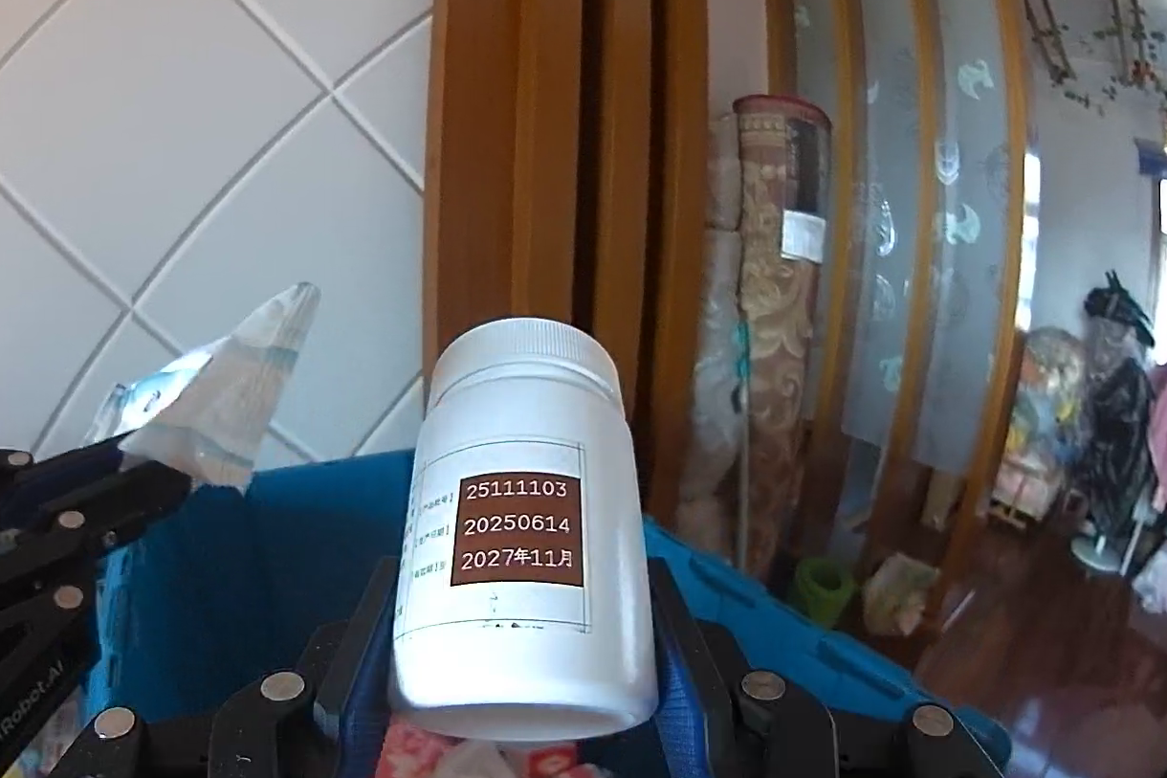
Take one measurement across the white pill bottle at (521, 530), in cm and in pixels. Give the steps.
Actual size ≈ 4.3 cm
Endpoints: (406, 530), (641, 530)
Size in the image = 641 − 406 = 235 px
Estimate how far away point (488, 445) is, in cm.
10.8
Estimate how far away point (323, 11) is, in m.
0.682
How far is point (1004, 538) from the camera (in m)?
2.438
